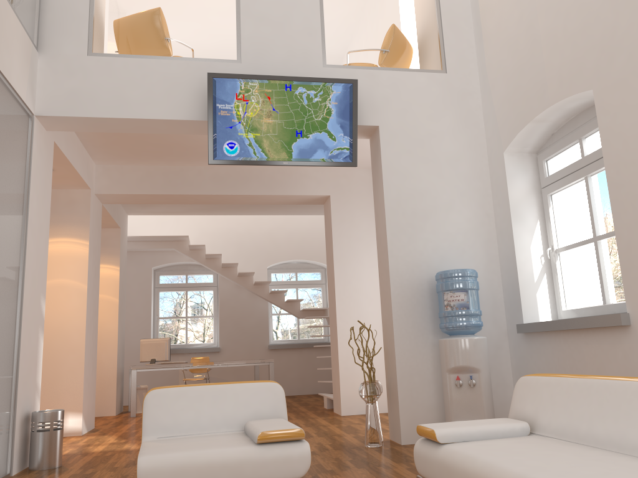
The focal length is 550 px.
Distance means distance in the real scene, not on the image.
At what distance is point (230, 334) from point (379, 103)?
22.4 ft

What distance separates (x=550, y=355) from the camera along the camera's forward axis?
4.56m

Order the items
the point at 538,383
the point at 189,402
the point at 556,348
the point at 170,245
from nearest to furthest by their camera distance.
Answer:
the point at 538,383 → the point at 189,402 → the point at 556,348 → the point at 170,245

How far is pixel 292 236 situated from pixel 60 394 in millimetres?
6027

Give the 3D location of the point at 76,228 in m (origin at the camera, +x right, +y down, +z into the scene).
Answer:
(-3.03, -0.13, 6.91)

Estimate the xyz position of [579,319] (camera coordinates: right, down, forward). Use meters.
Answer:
(1.93, 0.60, 4.09)

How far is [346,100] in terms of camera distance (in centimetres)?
520

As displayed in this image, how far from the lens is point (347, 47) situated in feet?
18.3

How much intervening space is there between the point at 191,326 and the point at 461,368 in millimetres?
9341

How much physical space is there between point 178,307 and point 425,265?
353 inches

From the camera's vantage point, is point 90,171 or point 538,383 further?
point 90,171

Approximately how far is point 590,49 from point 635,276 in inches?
66.3

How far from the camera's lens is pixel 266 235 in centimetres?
1156

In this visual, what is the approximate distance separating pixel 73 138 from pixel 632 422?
594cm

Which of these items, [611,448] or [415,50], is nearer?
[611,448]

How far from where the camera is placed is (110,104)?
5011mm

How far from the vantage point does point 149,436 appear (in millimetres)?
3358

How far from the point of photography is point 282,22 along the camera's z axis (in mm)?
5489

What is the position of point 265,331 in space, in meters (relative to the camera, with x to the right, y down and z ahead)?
(-1.08, 1.87, 11.15)

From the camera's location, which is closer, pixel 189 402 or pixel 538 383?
pixel 538 383

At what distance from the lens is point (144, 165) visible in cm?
741

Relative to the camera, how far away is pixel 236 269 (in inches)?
419

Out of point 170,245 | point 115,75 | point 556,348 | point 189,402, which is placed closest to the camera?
point 189,402
